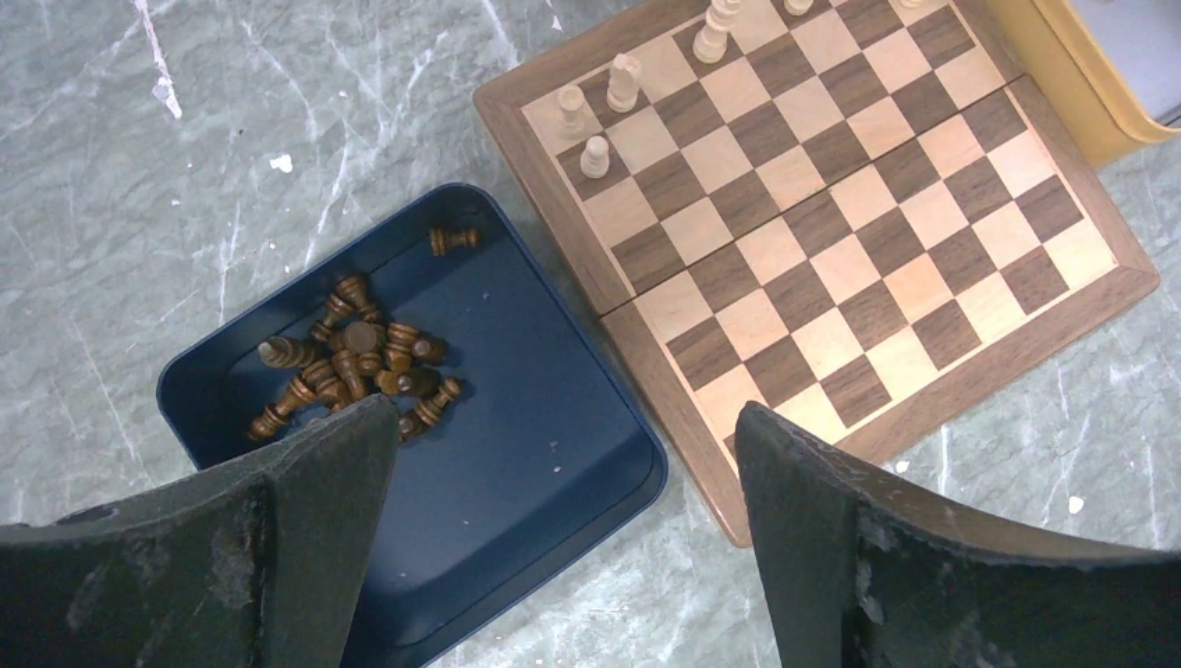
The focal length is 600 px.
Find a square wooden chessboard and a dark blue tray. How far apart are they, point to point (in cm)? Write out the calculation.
Square wooden chessboard: pixel (847, 240), depth ≈ 33.1 cm
Dark blue tray: pixel (539, 466), depth ≈ 33.6 cm
Gap across the image ≈ 21.2 cm
Depth gap = 33.6 − 33.1 = 0.5 cm
Distance = √(gap across the image² + depth gap²) = √(21.2² + 0.5²) = 21.2 cm
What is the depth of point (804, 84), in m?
0.338
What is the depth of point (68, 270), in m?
0.335
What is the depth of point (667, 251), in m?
0.326
